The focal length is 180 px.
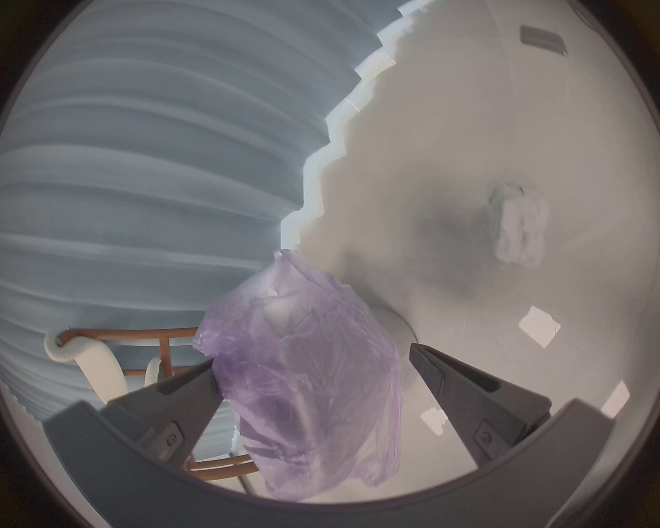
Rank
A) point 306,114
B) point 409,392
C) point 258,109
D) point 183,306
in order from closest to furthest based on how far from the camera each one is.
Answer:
point 409,392
point 258,109
point 306,114
point 183,306

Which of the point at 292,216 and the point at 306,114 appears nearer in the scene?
the point at 306,114

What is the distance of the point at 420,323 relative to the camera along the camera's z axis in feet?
0.874

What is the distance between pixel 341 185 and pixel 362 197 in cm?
8.5

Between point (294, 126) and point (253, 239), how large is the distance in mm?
348

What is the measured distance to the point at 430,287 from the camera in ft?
0.860

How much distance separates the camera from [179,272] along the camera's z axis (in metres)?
0.453

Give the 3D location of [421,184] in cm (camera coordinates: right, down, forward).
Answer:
(16.8, -14.6, 28.5)

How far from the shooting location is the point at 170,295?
1.440ft

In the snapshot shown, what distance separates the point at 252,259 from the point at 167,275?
0.279m

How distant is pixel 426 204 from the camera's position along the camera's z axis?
277 millimetres

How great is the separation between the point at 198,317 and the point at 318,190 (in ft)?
2.108

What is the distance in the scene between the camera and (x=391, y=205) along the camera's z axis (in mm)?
330

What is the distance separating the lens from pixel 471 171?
21.8cm

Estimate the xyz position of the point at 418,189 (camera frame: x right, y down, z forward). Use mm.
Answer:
(162, -137, 289)

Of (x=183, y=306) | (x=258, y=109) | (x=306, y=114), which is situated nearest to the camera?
(x=258, y=109)

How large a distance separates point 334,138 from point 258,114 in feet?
0.738

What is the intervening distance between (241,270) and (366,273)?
1.506ft

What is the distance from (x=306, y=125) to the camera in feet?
1.328

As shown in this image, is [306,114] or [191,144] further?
[306,114]

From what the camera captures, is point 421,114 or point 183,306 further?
point 183,306

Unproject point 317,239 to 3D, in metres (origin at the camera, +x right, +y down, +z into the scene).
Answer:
(-0.033, -0.069, 0.488)

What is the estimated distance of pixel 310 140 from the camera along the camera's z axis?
453 mm
